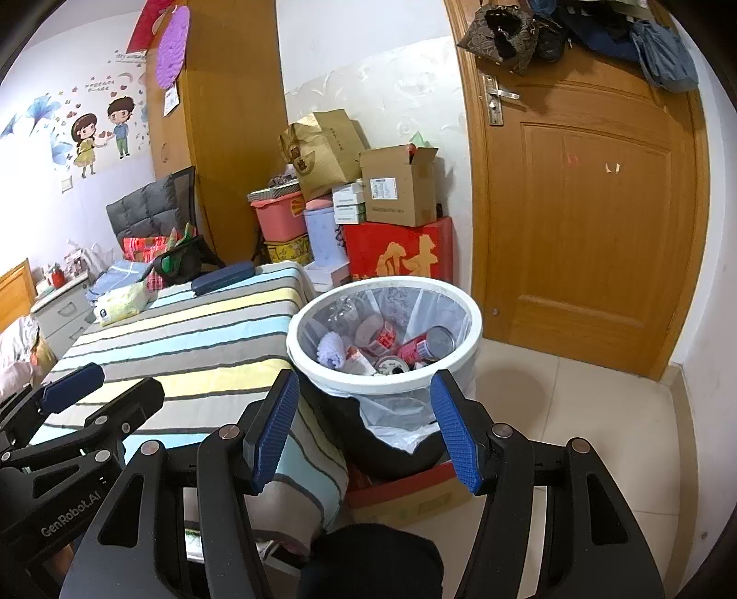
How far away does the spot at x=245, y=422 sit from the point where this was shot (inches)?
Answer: Maybe 3.2 inches.
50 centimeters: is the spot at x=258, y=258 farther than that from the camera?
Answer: yes
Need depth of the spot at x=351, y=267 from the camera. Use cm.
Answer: Close to 116.2 centimeters.
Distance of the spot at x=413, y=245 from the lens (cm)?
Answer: Close to 94.3 centimeters.
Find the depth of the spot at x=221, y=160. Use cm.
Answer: Looks like 102.1 centimeters.
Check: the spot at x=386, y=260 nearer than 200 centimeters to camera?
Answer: yes
